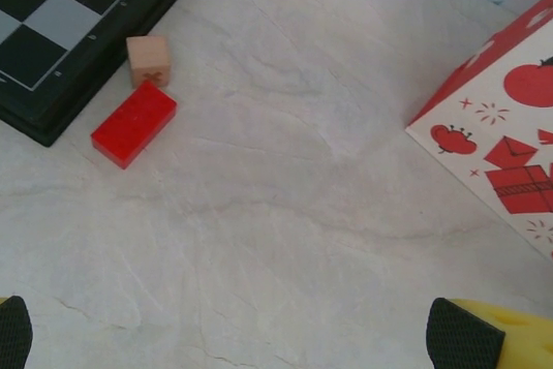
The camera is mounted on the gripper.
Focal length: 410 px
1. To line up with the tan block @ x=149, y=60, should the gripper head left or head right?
left
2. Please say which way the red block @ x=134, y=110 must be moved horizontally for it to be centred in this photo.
right
